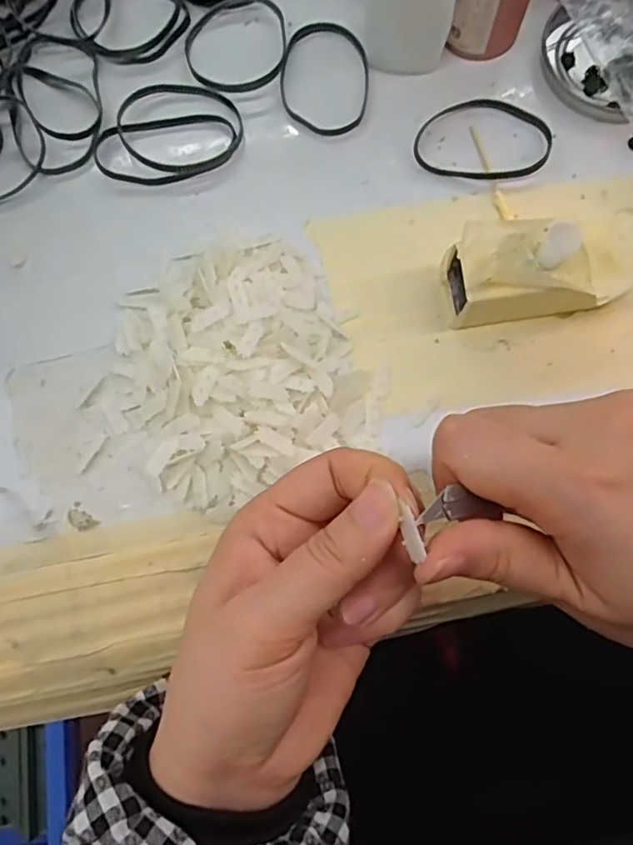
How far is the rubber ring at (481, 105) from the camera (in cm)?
30.9
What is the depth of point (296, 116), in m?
0.316
